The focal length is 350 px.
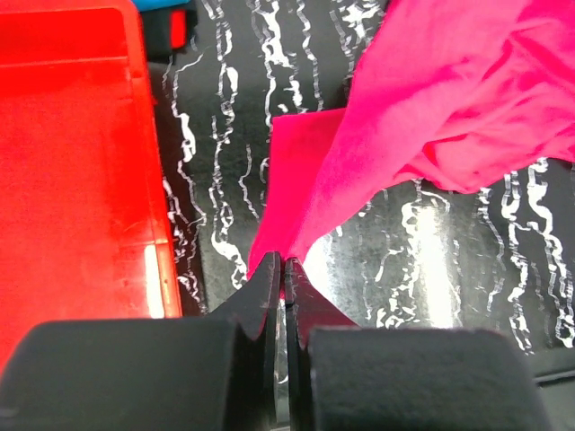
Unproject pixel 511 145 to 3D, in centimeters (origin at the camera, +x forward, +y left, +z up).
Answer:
(39.3, -25.2, 8.4)

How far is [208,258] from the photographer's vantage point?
38.0cm

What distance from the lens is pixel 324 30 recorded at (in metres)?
0.400

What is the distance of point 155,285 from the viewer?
37.0 centimetres

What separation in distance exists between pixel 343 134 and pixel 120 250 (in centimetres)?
26.0

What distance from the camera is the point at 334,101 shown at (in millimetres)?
401

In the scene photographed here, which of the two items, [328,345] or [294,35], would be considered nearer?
[328,345]

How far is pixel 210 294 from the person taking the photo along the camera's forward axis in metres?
0.379

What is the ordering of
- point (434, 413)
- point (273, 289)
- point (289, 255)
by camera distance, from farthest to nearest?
point (289, 255), point (273, 289), point (434, 413)

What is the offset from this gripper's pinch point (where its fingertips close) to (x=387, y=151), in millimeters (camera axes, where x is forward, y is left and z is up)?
(120, -78, 71)

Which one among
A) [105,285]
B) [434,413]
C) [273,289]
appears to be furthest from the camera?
[105,285]

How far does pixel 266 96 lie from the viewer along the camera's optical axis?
39.0 cm

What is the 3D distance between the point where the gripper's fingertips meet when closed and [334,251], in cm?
25.5

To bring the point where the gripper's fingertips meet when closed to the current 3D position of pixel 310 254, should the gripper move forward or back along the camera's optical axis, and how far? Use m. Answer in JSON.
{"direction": "forward", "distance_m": 0.245}

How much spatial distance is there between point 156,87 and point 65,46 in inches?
3.46

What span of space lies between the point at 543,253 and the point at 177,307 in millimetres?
434

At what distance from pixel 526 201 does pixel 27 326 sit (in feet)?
1.903

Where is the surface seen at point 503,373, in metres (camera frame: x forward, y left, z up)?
(0.031, -0.019, -0.014)

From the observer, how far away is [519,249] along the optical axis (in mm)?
428

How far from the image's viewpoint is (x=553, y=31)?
368mm

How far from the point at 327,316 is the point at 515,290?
44.1cm

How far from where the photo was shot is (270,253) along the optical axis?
0.473 ft

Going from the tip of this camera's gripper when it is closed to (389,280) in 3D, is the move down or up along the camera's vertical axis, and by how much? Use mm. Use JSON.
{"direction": "down", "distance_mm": 52}

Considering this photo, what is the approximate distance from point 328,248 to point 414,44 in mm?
224

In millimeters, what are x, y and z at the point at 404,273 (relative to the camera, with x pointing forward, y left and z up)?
(408, -135, -64)
